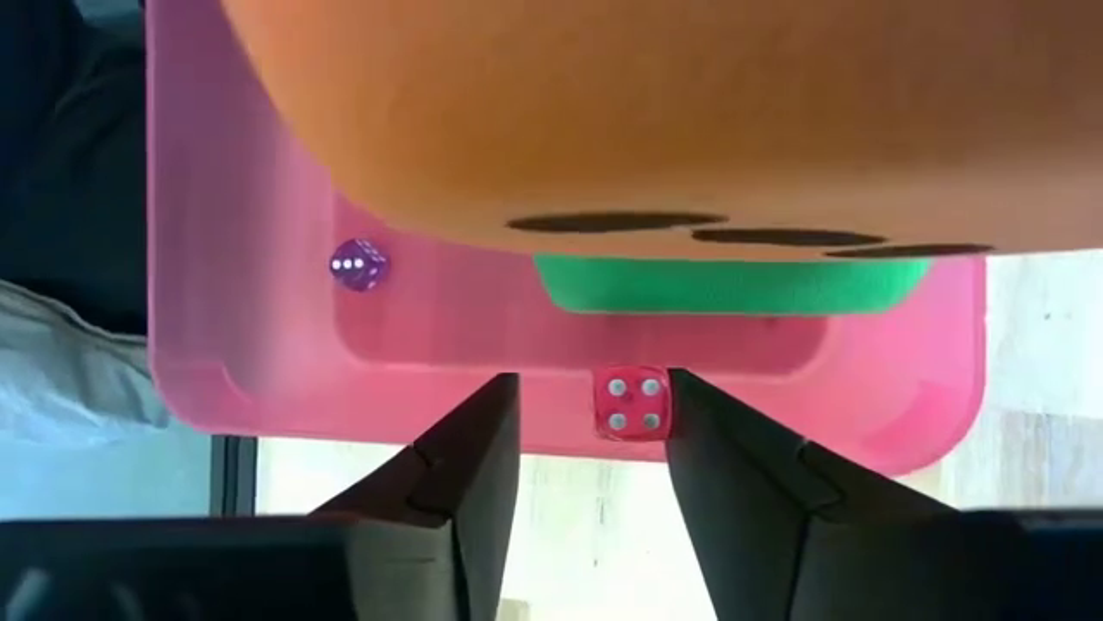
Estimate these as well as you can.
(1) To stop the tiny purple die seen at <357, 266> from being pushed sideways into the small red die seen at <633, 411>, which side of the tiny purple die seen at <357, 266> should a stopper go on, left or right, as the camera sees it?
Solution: right
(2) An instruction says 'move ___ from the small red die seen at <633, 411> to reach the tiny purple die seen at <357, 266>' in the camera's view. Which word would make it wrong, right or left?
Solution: right
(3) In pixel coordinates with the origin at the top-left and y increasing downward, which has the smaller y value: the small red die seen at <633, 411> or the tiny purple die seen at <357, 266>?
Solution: the tiny purple die
